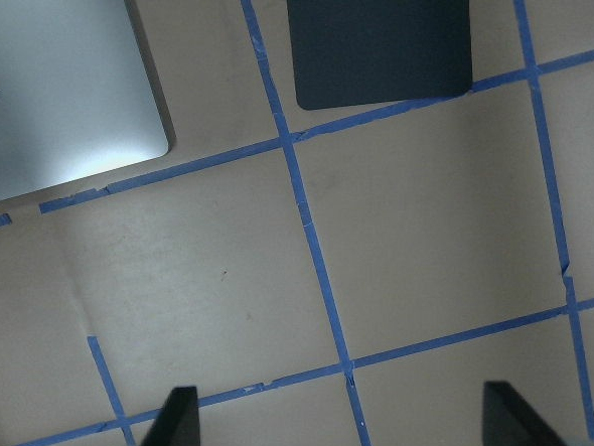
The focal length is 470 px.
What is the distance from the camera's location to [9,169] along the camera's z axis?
1.465 feet

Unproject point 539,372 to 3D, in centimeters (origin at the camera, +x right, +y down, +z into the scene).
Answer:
(25.6, 15.8, 48.5)

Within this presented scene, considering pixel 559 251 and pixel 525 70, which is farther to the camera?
pixel 559 251

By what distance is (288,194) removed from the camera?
455 millimetres

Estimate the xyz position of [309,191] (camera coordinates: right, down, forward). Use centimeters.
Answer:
(1.2, -3.1, 45.5)

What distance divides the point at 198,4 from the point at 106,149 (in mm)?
159

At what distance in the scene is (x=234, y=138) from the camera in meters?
0.446

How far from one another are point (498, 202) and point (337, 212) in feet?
0.521

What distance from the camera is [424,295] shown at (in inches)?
18.58

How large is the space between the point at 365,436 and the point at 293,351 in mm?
125

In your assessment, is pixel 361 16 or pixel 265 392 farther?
pixel 265 392

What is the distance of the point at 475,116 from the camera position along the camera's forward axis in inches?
17.27

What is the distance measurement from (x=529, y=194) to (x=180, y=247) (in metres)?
0.348

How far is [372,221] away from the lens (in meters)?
0.459

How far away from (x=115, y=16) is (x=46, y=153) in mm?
142

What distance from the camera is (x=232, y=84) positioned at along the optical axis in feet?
1.434

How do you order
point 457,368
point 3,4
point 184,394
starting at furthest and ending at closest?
point 457,368 → point 3,4 → point 184,394

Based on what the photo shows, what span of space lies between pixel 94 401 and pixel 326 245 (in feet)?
0.979

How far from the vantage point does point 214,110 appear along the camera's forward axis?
44.2 cm

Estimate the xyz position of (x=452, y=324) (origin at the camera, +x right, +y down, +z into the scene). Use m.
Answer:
(0.160, 0.105, 0.477)

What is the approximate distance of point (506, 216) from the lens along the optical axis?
45.6 centimetres

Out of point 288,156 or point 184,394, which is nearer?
point 184,394

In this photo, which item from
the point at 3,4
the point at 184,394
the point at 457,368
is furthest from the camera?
the point at 457,368
